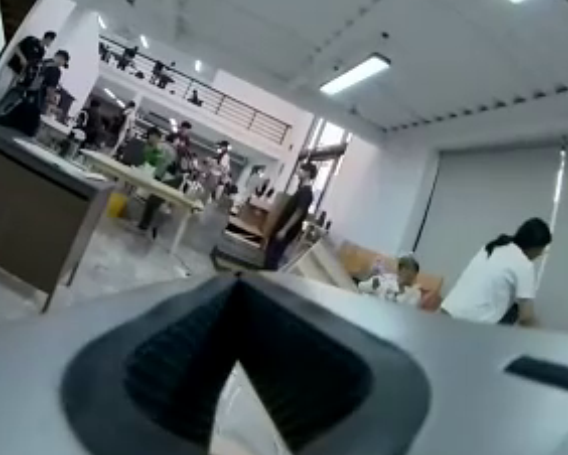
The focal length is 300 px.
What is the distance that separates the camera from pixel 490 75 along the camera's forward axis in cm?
196.2

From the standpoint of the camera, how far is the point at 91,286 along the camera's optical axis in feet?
5.320

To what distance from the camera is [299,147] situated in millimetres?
3535

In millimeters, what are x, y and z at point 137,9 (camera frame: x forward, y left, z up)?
(2490, 1631, 2394)

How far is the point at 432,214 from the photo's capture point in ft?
9.987

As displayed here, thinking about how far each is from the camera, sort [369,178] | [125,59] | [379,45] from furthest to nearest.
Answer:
[369,178] > [125,59] > [379,45]

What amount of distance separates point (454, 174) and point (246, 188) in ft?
7.434

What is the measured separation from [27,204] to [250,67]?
2.872m

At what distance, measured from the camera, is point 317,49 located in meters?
2.497

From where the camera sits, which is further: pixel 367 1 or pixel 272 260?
pixel 272 260

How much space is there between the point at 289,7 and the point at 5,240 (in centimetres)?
248.5

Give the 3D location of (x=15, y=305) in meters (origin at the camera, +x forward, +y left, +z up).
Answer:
(1.063, 1.129, -0.439)

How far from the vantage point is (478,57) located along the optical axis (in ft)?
5.979

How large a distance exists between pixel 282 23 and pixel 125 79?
2.054 metres

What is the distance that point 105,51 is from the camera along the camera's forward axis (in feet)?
9.257

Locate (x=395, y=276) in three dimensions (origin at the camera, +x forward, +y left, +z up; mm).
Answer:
(2356, -835, -393)

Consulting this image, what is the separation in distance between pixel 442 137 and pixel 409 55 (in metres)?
1.089

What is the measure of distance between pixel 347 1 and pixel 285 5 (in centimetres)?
54.8

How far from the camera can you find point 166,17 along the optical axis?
2519mm

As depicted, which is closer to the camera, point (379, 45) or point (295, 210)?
point (379, 45)

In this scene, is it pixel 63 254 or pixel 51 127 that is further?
pixel 51 127

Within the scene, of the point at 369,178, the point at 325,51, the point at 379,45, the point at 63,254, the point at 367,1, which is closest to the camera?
the point at 63,254

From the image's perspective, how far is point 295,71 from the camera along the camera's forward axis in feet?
10.114
